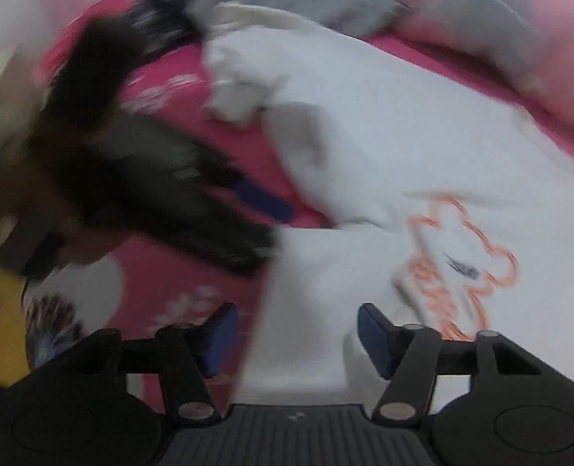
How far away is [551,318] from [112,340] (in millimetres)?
316

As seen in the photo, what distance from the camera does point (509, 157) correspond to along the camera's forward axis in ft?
0.998

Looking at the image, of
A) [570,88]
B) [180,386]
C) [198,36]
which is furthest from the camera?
[198,36]

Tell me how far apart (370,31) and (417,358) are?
0.497 metres

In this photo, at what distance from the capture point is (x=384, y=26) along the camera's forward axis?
43.5 cm

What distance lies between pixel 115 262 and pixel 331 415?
0.333 meters

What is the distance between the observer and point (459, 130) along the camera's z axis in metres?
0.327

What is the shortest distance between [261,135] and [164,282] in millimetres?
191

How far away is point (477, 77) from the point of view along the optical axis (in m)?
0.370

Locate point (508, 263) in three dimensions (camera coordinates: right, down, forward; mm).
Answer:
(194, 26, 254)

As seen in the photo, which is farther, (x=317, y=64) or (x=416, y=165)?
(x=317, y=64)

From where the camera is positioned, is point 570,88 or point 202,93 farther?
point 202,93

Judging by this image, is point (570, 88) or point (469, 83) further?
point (469, 83)

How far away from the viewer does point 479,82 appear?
1.193 ft

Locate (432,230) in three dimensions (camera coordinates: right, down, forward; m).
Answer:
(0.123, -0.002, 0.273)

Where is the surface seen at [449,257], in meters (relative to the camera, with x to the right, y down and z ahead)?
(0.135, 0.020, 0.261)

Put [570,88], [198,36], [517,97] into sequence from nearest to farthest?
1. [570,88]
2. [517,97]
3. [198,36]

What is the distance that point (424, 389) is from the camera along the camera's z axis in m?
0.062

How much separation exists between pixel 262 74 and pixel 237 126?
8.2cm

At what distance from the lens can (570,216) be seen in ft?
0.861

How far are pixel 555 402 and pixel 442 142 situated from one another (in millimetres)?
320

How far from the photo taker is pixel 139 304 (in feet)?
0.992

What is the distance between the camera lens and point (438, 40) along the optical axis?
0.390 m
